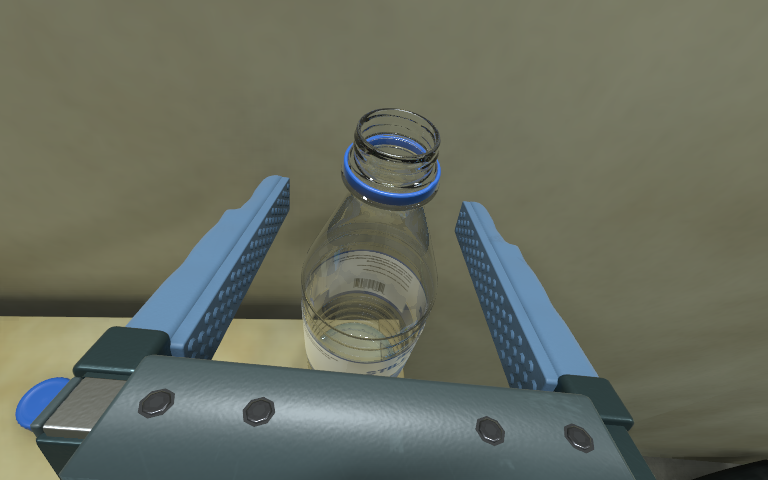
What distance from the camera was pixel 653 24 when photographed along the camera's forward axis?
0.139 m

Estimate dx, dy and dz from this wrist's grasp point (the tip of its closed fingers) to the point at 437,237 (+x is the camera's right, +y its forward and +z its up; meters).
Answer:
(0.040, 0.070, -0.015)

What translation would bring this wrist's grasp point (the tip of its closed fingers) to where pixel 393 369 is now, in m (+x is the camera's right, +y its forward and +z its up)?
(0.009, 0.014, -0.084)

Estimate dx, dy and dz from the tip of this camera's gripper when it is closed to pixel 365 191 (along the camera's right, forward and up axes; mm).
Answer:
(-1, -64, -2)

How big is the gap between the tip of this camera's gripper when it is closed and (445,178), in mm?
51

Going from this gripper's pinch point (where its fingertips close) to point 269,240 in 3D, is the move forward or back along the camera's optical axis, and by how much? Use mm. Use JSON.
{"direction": "back", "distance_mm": 34}

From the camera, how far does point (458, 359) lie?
426 millimetres

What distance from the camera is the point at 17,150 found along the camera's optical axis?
16.8 cm

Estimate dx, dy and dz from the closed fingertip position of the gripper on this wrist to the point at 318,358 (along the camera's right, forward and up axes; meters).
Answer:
(-0.029, 0.011, -0.077)

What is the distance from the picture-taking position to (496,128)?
172 millimetres

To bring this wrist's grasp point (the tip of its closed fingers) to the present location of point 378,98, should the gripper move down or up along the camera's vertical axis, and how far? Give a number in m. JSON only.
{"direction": "up", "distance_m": 0.047}

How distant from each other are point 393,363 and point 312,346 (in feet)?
0.136

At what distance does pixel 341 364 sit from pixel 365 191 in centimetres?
9.8

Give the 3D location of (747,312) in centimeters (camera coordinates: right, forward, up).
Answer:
(37.7, 36.2, -7.5)

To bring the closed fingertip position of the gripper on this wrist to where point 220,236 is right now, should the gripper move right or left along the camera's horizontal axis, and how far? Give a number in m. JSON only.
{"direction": "left", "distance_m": 0.048}

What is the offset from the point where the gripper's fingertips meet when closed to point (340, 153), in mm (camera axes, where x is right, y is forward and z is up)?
(-18, 12, 28)

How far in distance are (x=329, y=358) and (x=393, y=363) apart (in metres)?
0.031

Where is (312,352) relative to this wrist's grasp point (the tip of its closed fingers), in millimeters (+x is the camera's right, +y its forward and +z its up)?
(-33, 14, -75)

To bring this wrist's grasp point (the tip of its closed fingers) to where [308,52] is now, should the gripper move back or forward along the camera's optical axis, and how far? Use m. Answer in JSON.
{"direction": "back", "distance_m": 0.027}

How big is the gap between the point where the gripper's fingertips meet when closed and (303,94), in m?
0.059
